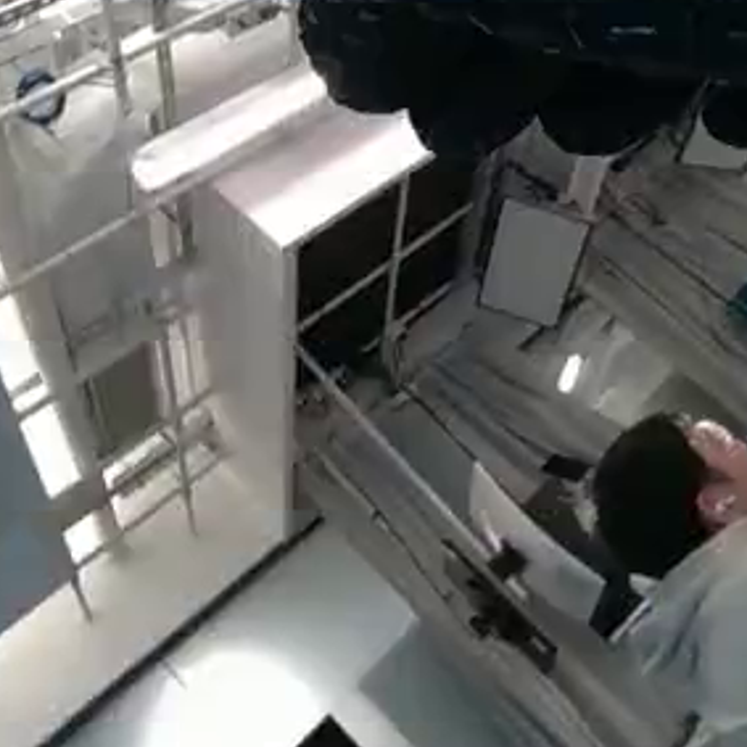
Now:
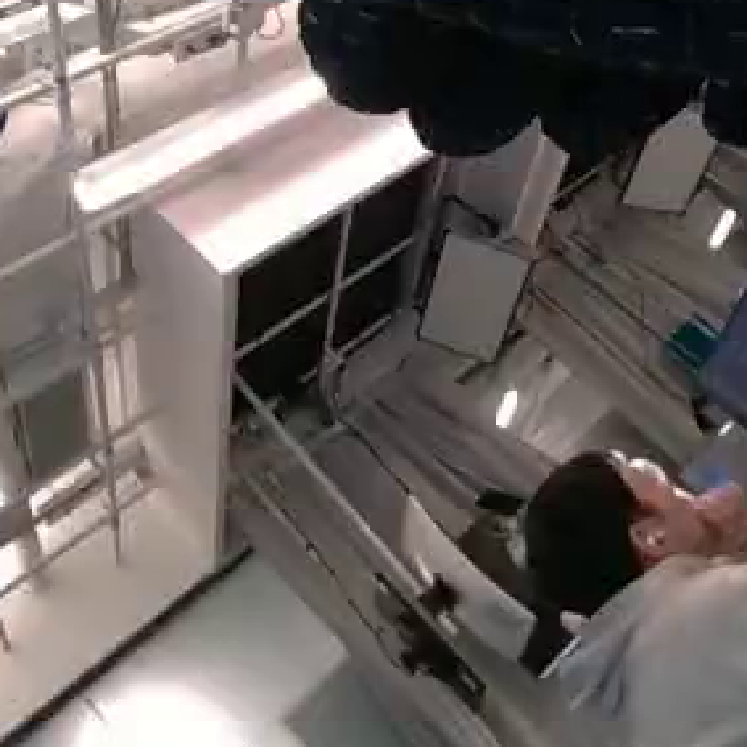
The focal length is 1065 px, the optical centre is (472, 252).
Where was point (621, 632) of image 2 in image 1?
[691, 595]
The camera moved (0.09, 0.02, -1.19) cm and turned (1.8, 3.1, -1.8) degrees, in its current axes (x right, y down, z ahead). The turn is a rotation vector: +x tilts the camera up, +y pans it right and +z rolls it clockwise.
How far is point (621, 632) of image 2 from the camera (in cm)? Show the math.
In image 1: (691, 595)
Lens distortion: small
Corrected for the turn = (691, 595) rotated by (-1.8, -3.1, 1.8) degrees = (622, 635)
Parallax in y = 635 − 632 = 3 px, too small to triangulate
Depth ≈ 121.9 cm
